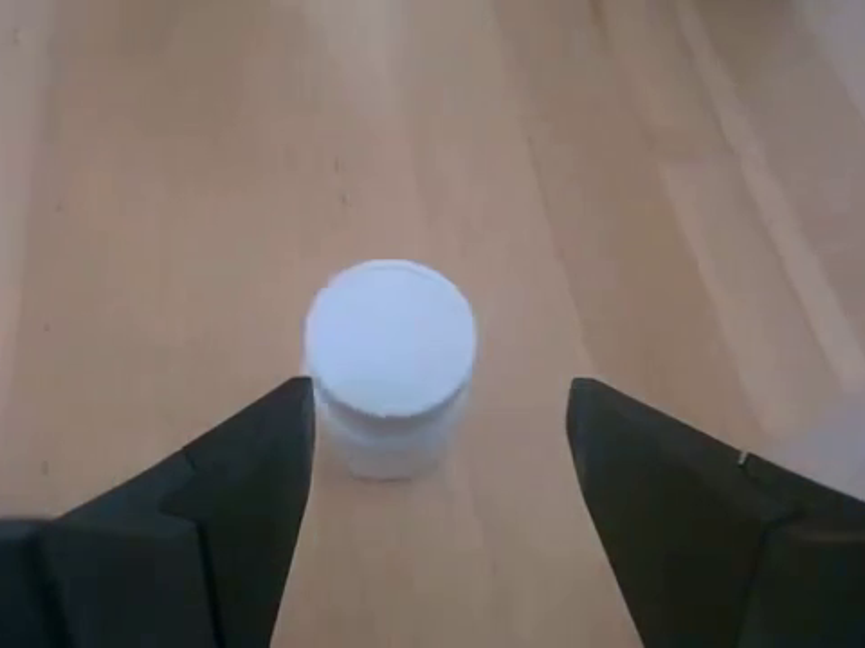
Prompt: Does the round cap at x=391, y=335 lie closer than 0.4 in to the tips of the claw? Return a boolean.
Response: false

